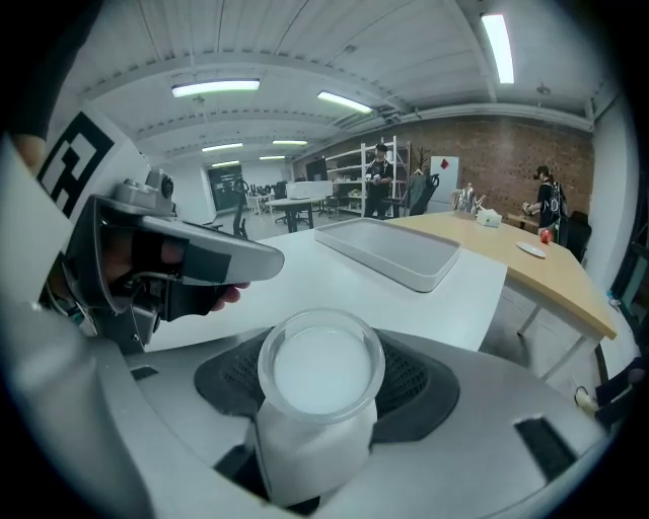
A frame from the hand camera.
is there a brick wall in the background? yes, there is
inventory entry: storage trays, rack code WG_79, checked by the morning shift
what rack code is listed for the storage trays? the rack code listed for the storage trays is WG_79.
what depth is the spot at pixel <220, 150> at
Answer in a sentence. The photo places the spot at pixel <220, 150> at a depth of 14.8 ft.
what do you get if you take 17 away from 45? 45 minus 17 is 28.
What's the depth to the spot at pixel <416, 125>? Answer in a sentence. From the lens, the spot at pixel <416, 125> is about 8.4 ft away.
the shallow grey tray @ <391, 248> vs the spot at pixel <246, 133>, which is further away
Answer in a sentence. Between the shallow grey tray @ <391, 248> and the spot at pixel <246, 133>, the one lying at greater depth is the spot at pixel <246, 133>.
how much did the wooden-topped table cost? i can't tell the table's price from a photo.
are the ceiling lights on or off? they're on
